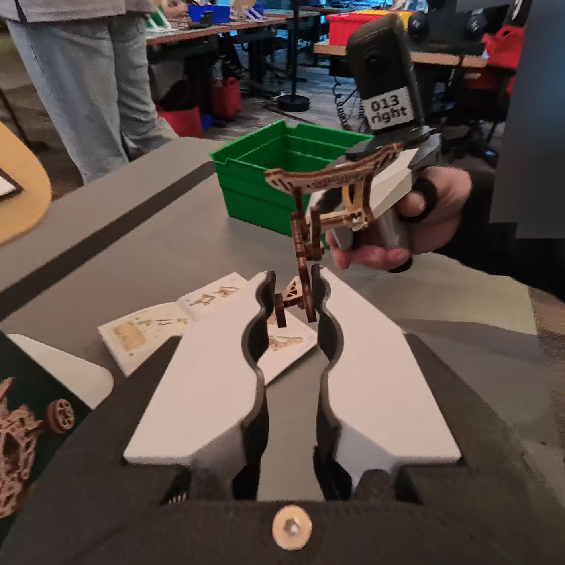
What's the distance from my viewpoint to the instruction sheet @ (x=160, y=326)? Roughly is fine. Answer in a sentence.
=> That's 353 millimetres.
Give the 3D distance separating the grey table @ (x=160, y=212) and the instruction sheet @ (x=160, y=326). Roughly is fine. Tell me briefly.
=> Estimated: 277 millimetres.
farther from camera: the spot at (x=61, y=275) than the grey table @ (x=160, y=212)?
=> no
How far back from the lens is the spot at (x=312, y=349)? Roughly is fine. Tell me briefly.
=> Close to 340 millimetres.
